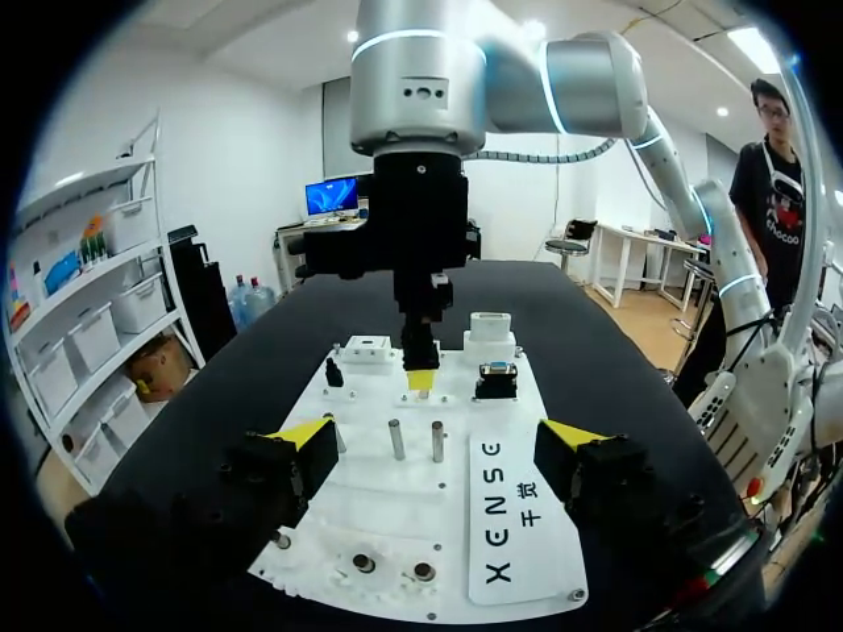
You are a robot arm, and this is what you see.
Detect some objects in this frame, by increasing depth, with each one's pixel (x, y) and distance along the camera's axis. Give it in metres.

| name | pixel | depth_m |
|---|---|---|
| metal peg | [437, 428] | 0.177 |
| metal peg | [394, 427] | 0.181 |
| white socket block | [485, 327] | 0.305 |
| white socket block | [360, 349] | 0.322 |
| white desk | [286, 265] | 2.503 |
| computer monitor | [335, 195] | 2.649 |

